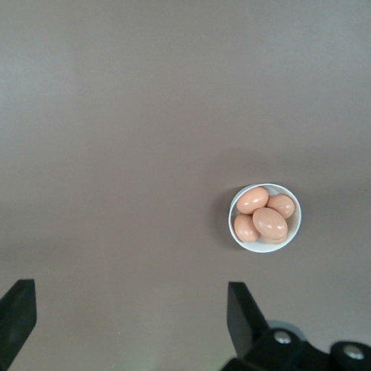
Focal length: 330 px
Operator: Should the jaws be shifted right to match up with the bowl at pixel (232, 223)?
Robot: Yes.
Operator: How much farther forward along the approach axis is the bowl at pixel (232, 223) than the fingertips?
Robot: Approx. 390 mm.
